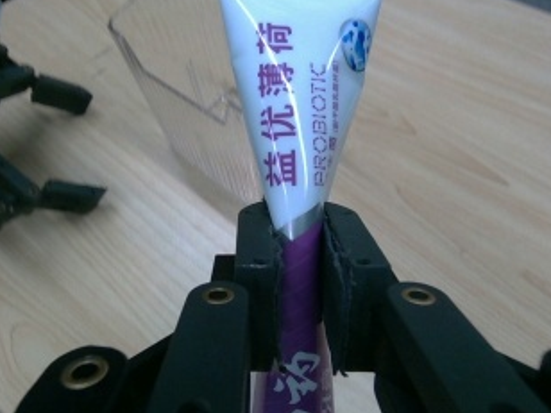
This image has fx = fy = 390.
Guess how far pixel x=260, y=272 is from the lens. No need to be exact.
77mm
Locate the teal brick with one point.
Not found
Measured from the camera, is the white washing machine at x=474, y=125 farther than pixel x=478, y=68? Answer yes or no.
Not in frame
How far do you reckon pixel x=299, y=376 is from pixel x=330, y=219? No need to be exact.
39mm
